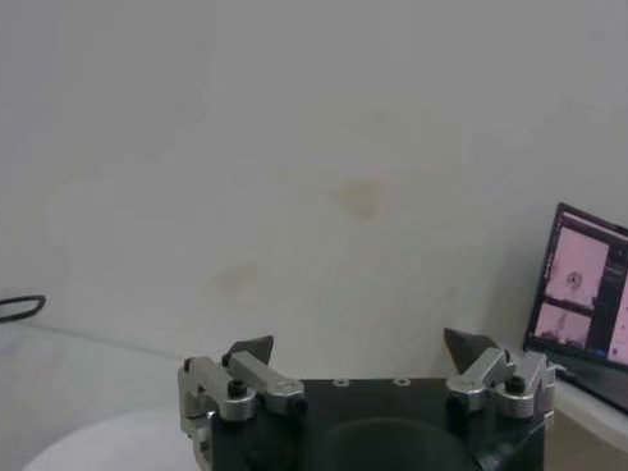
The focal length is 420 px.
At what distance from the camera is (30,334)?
1.907ft

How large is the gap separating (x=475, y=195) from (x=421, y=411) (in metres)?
0.654

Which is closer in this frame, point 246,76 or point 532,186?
point 246,76

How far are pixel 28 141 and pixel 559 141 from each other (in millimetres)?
865

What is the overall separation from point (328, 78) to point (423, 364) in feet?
1.693

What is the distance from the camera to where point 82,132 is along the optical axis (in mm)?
617

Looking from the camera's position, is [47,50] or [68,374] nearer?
[68,374]

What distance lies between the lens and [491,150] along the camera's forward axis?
734 millimetres

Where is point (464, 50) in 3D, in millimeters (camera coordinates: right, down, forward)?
(259, -317, 709)

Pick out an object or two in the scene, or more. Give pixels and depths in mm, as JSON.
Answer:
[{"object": "laptop", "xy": [614, 295], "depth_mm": 689}]

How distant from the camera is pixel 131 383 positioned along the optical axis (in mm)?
527

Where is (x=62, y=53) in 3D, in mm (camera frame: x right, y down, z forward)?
(-346, -250, 604)

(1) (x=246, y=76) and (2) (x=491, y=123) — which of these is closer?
(1) (x=246, y=76)

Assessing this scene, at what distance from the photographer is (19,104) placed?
23.56 inches

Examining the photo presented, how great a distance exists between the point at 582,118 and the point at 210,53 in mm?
672

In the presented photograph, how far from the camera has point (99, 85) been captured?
616 mm

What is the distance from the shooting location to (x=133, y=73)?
62.4 centimetres

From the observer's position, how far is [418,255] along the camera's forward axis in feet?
2.378
